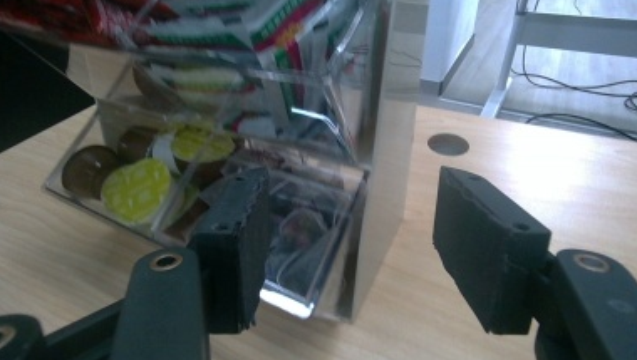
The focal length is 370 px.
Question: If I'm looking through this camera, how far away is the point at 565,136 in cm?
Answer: 44.9 cm

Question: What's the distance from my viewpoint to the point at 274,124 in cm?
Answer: 22.4 cm

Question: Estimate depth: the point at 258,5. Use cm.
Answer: 18.3 cm

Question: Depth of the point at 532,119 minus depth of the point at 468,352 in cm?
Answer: 138.1 cm

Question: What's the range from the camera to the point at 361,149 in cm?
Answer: 21.6 cm

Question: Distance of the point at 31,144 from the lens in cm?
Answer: 51.2 cm

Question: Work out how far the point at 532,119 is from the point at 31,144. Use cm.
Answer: 179.6 cm

